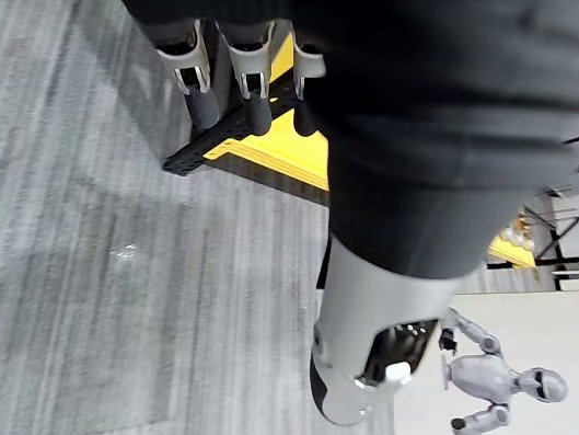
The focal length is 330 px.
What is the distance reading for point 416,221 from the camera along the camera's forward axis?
0.064m

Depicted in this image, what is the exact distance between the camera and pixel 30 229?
491 mm

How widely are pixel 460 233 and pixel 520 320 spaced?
902mm

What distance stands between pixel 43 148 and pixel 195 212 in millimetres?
264

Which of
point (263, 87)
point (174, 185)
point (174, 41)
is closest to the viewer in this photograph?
point (174, 41)

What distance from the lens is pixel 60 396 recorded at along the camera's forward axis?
478mm

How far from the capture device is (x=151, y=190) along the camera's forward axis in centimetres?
62.5

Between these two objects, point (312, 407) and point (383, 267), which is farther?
point (312, 407)

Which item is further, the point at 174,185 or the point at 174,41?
the point at 174,185

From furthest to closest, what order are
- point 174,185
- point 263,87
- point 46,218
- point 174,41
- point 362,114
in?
point 174,185
point 46,218
point 263,87
point 174,41
point 362,114

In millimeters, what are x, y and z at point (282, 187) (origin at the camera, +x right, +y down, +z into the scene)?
(-15, -79, 860)

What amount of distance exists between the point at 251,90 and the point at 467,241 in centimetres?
14.2

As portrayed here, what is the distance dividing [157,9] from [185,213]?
2.019 feet

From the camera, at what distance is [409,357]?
0.102 meters

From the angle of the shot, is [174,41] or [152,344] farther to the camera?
[152,344]

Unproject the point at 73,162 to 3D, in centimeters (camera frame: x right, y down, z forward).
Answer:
(-34.9, -8.9, 54.5)

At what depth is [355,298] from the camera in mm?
90

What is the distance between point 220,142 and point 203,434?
1.686ft

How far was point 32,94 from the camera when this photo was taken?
1.722 feet

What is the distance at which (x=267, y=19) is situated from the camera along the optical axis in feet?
0.222

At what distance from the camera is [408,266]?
73mm

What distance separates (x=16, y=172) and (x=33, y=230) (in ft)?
0.290

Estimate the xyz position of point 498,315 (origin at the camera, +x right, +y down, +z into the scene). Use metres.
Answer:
(0.516, 0.239, 0.804)
